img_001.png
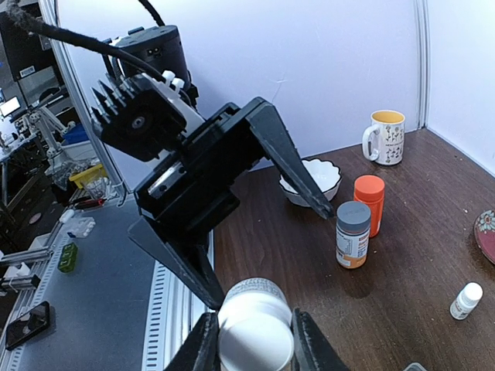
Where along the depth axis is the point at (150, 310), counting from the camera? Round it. roughly 16 in
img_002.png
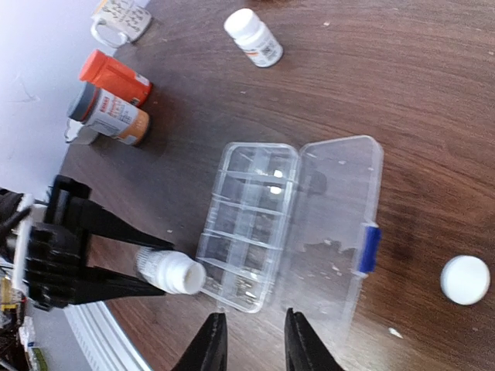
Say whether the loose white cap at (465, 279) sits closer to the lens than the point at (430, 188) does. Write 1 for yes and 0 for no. 1
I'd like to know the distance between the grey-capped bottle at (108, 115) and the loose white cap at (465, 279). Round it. roughly 15 in
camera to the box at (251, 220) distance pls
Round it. roughly 8 in
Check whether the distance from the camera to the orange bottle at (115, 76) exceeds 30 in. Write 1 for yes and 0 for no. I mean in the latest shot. 0
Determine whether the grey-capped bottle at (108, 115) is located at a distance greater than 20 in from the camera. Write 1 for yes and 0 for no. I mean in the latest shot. 0
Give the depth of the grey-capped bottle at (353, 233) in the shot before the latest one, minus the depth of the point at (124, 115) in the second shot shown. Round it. 2 in
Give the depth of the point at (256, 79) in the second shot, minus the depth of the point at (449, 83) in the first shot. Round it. -13 in
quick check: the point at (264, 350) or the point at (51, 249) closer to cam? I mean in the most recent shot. the point at (51, 249)
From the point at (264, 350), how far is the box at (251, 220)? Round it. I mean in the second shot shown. roughly 4 in
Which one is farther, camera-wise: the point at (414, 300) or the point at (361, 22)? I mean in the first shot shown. the point at (361, 22)
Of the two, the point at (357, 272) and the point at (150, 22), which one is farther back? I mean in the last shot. the point at (150, 22)
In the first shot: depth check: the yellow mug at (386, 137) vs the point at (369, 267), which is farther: the yellow mug at (386, 137)
